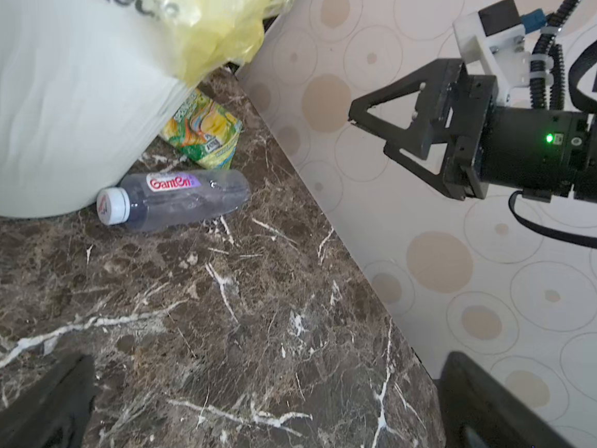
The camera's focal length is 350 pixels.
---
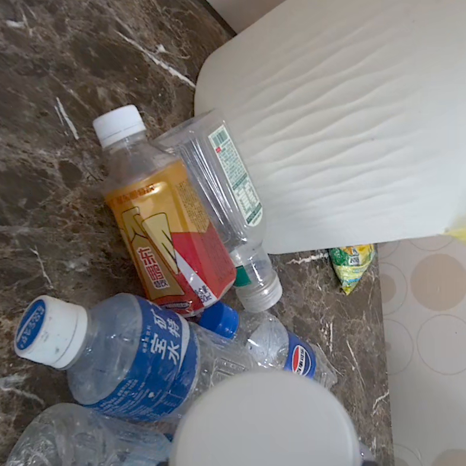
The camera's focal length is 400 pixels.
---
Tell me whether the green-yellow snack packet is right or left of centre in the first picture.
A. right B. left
B
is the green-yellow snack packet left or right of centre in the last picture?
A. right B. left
A
